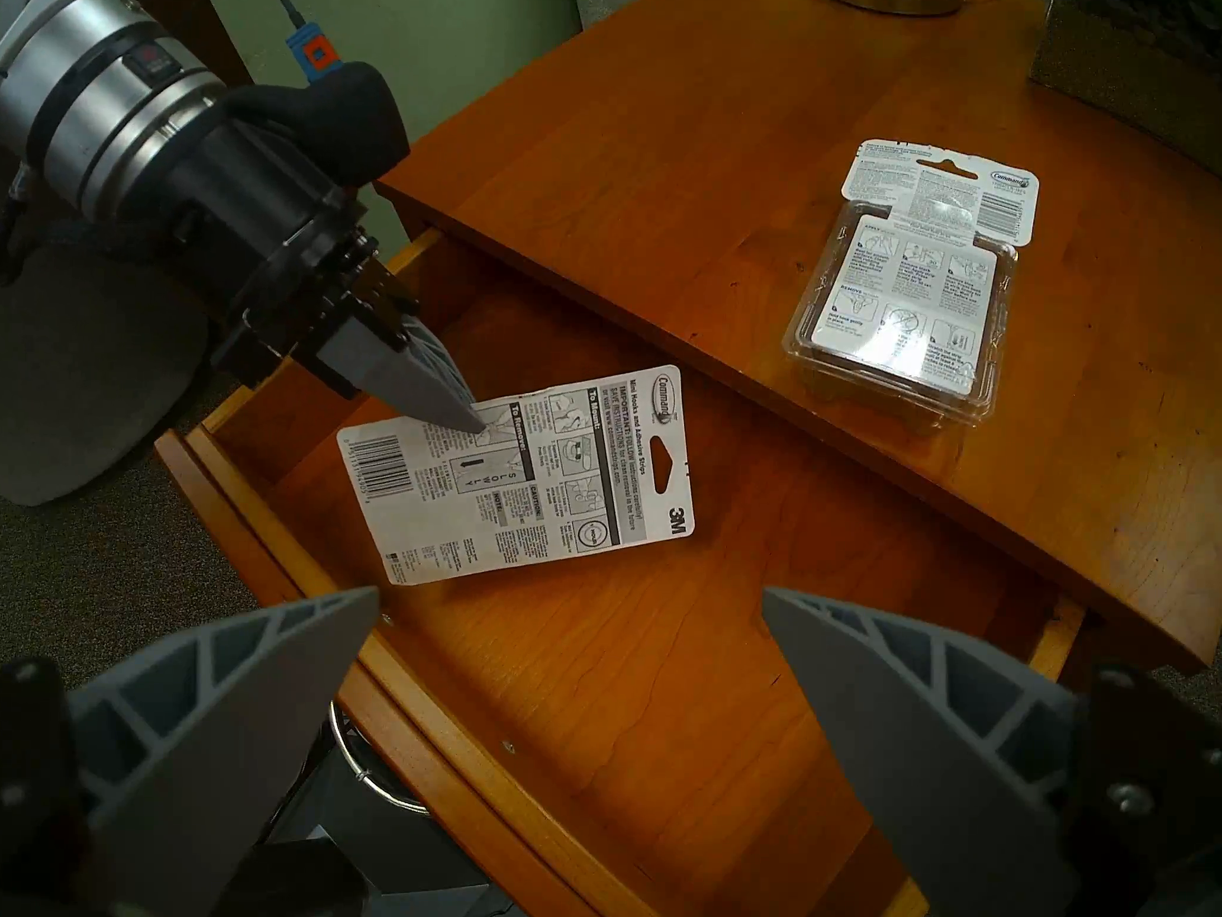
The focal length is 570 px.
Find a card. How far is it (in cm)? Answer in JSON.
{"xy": [519, 483], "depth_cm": 29.3}
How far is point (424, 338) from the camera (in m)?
0.292
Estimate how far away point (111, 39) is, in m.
0.161
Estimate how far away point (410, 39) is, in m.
0.728
